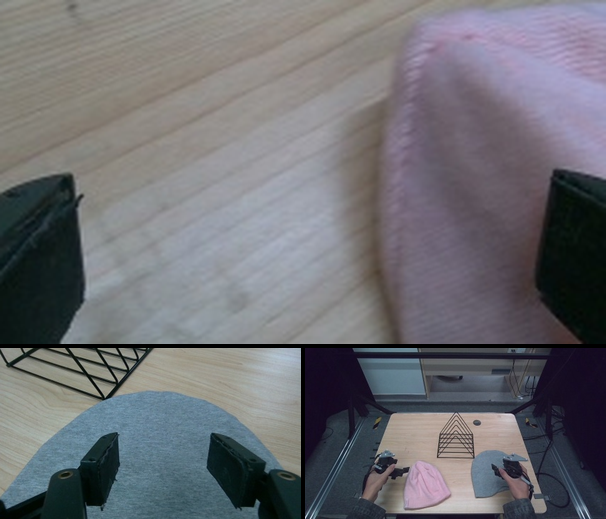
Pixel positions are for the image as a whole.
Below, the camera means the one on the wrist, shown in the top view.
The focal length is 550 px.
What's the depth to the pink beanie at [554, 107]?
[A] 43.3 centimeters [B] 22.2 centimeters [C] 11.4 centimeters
C
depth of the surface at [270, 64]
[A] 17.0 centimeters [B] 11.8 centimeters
A
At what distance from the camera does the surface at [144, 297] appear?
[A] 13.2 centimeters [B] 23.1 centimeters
A
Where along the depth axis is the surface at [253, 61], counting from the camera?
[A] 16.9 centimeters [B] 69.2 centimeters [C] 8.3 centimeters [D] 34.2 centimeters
A
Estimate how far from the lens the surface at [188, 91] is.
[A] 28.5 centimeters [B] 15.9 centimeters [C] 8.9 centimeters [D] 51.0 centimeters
B
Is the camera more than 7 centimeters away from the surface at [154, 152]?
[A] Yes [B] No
A
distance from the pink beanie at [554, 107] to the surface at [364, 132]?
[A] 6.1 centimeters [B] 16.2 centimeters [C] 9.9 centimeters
A
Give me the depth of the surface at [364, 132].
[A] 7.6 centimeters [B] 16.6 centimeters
B
